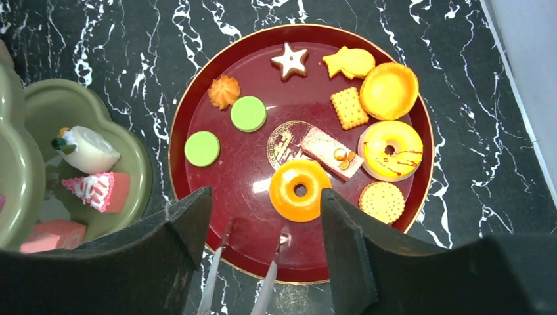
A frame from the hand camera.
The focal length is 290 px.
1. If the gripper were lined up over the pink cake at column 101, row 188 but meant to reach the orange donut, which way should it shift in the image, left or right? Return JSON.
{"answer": "right"}
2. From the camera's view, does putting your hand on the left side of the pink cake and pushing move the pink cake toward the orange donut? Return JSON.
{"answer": "yes"}
